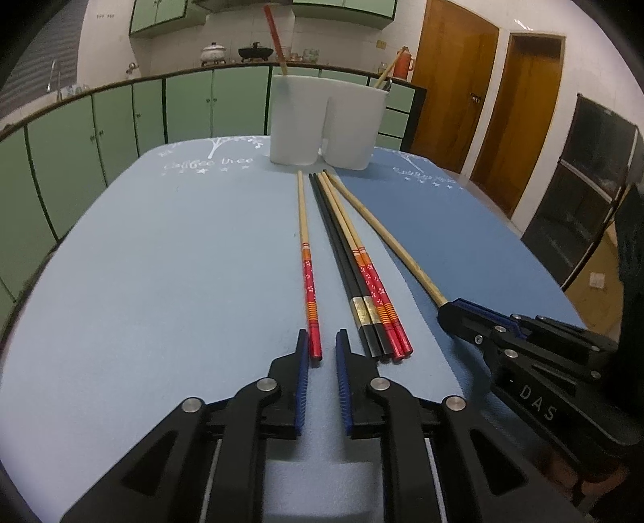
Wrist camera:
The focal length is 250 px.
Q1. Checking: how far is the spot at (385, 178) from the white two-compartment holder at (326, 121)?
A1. 11.2 cm

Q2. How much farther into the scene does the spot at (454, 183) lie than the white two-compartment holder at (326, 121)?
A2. 9.7 cm

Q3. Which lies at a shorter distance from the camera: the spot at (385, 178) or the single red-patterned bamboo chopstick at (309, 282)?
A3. the single red-patterned bamboo chopstick at (309, 282)

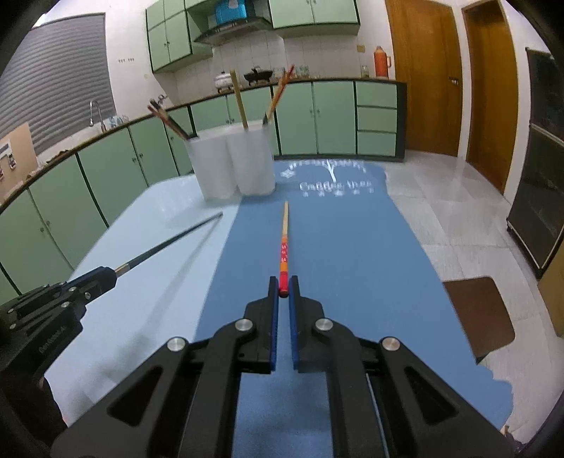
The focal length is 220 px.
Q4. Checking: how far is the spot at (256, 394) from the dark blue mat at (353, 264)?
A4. 16.1 cm

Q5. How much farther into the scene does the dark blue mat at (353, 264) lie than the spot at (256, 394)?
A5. 9.6 cm

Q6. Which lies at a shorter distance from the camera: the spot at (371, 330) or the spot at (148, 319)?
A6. the spot at (371, 330)

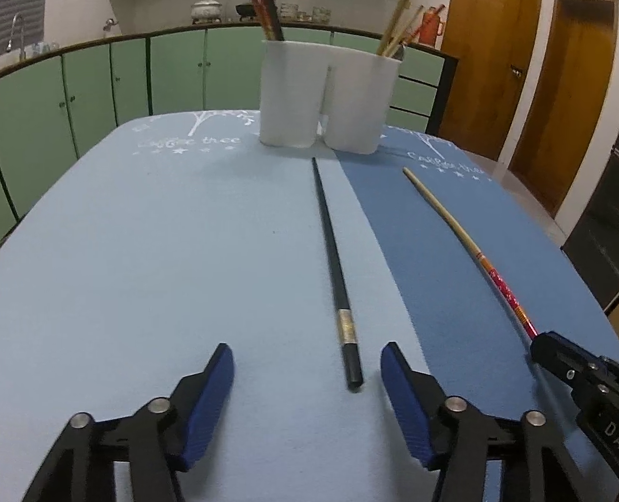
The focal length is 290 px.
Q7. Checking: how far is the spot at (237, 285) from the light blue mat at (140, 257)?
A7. 6.8 cm

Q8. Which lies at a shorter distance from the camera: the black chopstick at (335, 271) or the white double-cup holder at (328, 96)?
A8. the black chopstick

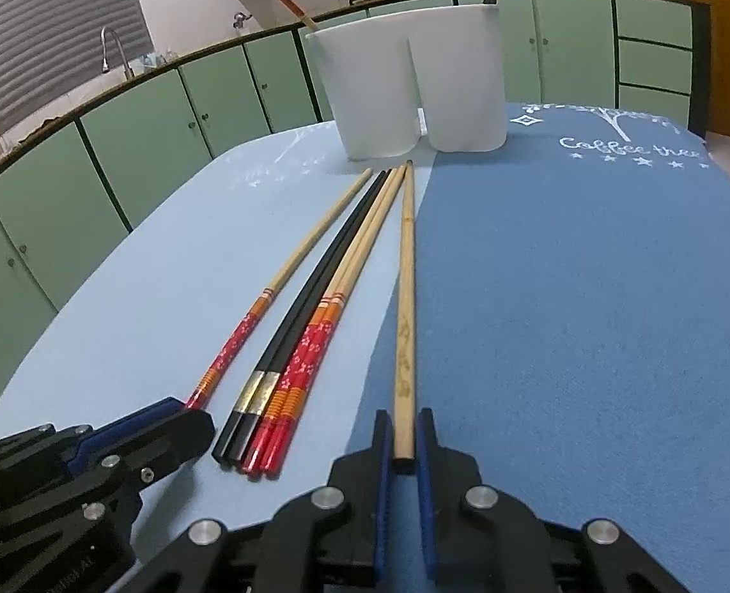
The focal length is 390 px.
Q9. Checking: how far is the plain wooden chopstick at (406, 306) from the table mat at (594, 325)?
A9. 7.9 cm

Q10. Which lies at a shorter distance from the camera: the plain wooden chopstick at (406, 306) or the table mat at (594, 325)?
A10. the table mat

